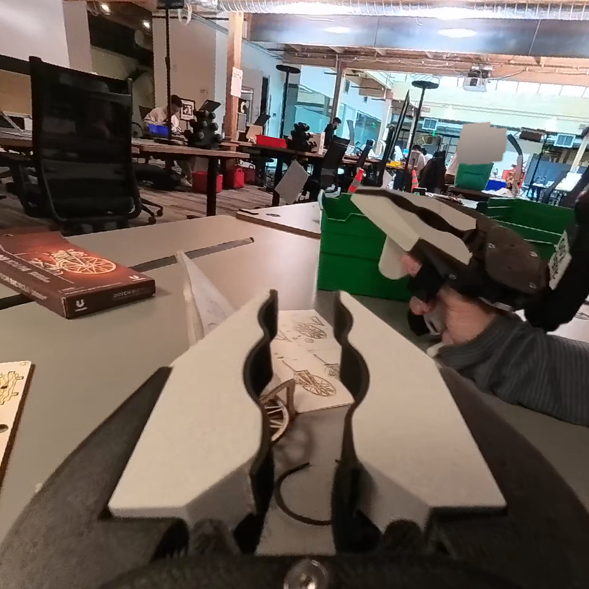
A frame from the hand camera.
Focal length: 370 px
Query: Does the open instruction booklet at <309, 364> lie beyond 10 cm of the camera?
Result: Yes.
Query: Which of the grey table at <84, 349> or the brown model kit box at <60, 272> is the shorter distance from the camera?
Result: grey table
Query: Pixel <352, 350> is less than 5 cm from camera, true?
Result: No.
